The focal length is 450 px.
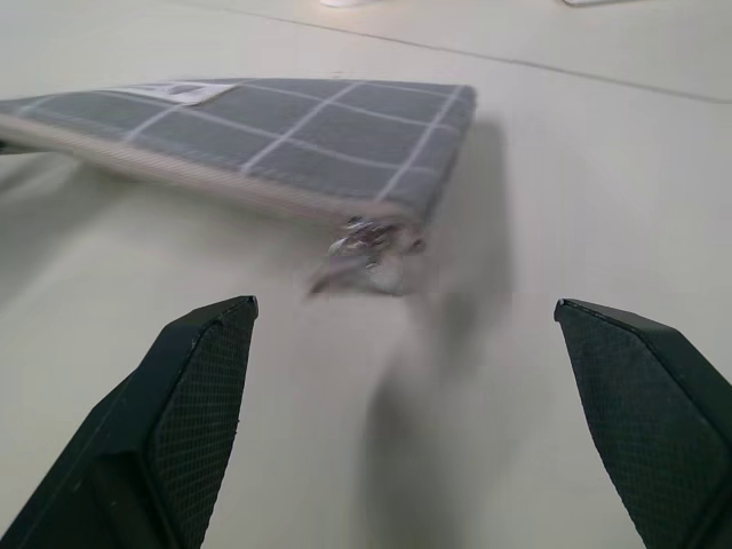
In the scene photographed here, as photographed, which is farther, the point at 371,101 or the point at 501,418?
the point at 371,101

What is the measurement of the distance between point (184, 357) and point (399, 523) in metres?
0.072

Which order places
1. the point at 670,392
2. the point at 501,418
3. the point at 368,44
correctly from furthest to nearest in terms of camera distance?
the point at 368,44 → the point at 501,418 → the point at 670,392

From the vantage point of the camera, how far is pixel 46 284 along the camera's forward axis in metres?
0.173

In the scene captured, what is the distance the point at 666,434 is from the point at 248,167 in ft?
0.387

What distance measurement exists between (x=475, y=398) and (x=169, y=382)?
0.288ft

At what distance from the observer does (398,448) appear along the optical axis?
0.119 m

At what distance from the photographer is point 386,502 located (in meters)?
0.110

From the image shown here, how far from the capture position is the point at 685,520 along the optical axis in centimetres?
6.1

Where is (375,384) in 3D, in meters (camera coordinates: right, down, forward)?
(0.005, 0.032, 0.131)

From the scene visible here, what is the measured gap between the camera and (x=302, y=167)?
13.5cm

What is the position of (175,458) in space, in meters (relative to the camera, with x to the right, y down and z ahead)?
(-0.025, 0.025, 0.061)

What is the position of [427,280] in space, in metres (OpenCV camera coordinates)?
(0.023, 0.002, 0.154)

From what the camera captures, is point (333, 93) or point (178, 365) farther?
point (333, 93)

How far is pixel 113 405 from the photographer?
60mm

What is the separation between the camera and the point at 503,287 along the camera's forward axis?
0.149 metres

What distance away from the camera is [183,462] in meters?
0.063

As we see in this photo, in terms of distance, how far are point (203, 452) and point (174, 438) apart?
0.034 feet

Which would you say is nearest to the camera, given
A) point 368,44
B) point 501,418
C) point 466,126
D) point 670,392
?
point 670,392

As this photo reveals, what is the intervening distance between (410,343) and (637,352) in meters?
0.074

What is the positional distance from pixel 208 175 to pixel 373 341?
70 millimetres

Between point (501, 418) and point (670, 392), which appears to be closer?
point (670, 392)

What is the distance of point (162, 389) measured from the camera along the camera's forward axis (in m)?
0.061
